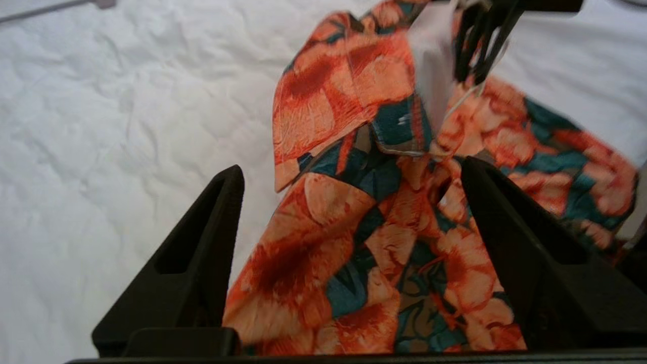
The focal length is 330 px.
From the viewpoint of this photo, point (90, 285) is 454 mm away.
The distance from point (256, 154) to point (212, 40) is 217 mm.
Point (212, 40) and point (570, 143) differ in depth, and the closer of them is point (570, 143).
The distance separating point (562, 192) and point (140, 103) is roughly 619 mm.
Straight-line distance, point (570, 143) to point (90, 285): 688 mm.
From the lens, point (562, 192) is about 424 mm away.
